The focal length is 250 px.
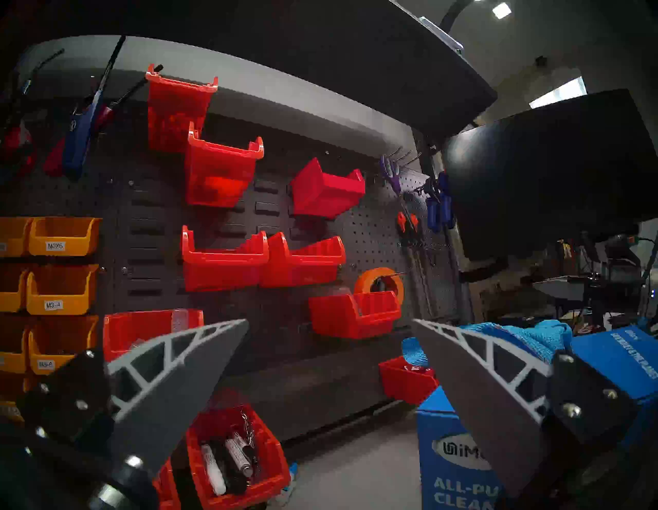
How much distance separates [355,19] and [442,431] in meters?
0.711

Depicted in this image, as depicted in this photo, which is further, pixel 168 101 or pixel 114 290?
pixel 114 290

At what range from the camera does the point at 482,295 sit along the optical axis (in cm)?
106.0

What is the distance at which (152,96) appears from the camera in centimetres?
29.4

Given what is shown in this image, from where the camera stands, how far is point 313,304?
1.634 feet

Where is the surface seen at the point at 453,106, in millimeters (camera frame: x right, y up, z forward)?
(422, 507, 774)

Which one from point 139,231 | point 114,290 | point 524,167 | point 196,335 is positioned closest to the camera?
point 196,335

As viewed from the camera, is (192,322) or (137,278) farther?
(137,278)

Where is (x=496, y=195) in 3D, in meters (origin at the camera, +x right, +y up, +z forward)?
(0.447, 0.162, 0.619)

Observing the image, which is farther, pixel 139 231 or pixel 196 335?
pixel 139 231

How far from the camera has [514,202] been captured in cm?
59.2

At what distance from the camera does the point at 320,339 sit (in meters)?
0.514

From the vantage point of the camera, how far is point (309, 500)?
0.327 metres

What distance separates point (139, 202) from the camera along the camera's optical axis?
38.4 centimetres

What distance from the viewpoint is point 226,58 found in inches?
25.84

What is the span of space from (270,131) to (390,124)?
677 millimetres

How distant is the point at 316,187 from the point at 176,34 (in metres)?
0.487

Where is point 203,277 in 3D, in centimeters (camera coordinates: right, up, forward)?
(-15.0, -2.5, 29.1)

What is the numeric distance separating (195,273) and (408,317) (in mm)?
564

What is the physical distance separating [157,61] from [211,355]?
836 millimetres

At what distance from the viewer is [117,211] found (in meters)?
0.362

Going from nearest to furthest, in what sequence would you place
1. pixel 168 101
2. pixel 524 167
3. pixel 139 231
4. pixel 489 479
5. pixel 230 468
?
1. pixel 489 479
2. pixel 230 468
3. pixel 168 101
4. pixel 139 231
5. pixel 524 167

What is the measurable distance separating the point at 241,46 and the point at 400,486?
0.938 m
